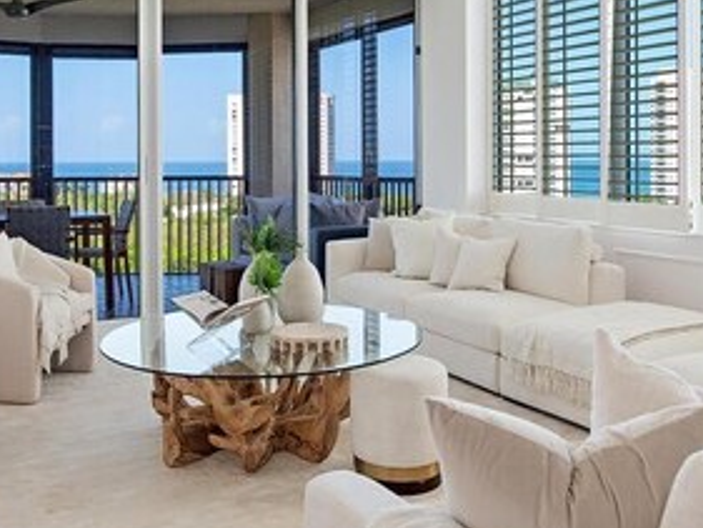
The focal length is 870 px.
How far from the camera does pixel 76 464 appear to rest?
3514 mm

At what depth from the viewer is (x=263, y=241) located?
3.75 metres

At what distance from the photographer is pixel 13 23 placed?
5.12 meters

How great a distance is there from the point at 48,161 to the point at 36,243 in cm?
53

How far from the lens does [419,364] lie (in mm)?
3334

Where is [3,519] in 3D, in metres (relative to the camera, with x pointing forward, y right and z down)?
(3.02, -1.17, 0.85)

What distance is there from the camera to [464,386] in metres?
4.64

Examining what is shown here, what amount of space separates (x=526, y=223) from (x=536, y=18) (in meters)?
1.46

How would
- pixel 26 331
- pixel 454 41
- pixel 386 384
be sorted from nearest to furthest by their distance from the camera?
pixel 386 384
pixel 26 331
pixel 454 41

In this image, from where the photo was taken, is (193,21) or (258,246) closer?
(258,246)

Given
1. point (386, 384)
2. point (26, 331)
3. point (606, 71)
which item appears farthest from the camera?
point (606, 71)

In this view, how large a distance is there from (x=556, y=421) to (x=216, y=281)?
253 cm

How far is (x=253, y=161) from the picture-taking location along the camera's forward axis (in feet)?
19.9

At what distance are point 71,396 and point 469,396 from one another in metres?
1.99

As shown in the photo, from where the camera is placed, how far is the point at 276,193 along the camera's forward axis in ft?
20.2

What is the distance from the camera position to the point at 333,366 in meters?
3.24

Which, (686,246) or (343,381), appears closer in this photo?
(343,381)

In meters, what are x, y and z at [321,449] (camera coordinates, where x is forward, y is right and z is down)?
(3.59, -0.12, 0.73)

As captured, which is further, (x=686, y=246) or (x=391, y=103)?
(x=391, y=103)

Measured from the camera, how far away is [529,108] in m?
5.72

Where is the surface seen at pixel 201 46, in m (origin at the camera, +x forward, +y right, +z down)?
(5.71, -1.01, -1.47)

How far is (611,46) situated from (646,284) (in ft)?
4.53

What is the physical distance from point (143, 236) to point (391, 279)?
1.62 metres
